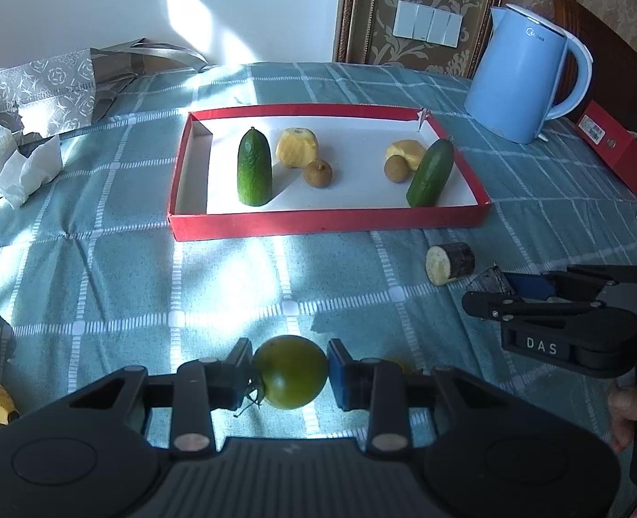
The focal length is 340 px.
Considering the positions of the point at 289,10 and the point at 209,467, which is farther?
the point at 289,10

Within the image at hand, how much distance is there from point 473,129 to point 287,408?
52.5cm

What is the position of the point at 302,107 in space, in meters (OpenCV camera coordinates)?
(-0.017, -0.190, 0.393)

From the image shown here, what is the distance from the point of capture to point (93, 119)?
384 mm

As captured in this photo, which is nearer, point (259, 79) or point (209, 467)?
point (209, 467)

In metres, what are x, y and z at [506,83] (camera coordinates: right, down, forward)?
(0.317, -0.287, 0.441)

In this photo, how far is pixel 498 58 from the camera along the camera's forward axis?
430mm

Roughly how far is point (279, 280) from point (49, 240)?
9.57 inches

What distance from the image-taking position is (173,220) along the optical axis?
0.258 m

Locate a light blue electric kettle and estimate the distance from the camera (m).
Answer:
(525, 74), 0.413 m

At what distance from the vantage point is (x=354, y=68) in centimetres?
57.6

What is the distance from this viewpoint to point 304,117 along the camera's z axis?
0.402 meters

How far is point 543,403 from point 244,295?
0.914 ft

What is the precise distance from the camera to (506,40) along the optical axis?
39.9 centimetres

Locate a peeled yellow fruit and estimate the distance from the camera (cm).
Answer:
(298, 146), 33.4 cm

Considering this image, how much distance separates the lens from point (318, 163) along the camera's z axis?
0.326 metres

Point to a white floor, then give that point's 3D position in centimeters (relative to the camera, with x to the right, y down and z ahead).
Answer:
[355, 191], at (3.9, -7.0, 34.6)

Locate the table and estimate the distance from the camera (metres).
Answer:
[121,248], 0.270 metres

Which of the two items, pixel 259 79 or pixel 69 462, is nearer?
pixel 69 462

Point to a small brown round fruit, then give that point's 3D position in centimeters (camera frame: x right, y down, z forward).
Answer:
(318,173), at (0.1, -8.3, 32.2)

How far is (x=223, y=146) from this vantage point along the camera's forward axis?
14.63 inches

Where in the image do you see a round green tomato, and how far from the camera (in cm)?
[291,371], 13.0 cm

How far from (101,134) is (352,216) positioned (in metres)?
0.364
